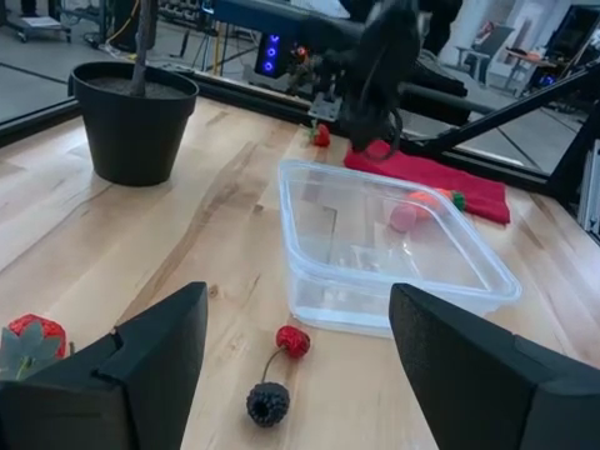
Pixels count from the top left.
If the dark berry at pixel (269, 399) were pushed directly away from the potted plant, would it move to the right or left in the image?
Right.
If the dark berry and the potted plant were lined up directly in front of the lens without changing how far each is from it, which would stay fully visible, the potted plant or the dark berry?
The dark berry.
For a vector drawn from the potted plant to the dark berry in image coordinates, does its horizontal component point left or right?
Right.
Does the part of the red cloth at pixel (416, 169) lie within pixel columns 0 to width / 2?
No.
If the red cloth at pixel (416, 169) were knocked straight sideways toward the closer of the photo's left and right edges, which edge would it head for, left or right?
Right.
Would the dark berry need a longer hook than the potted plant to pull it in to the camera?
No.
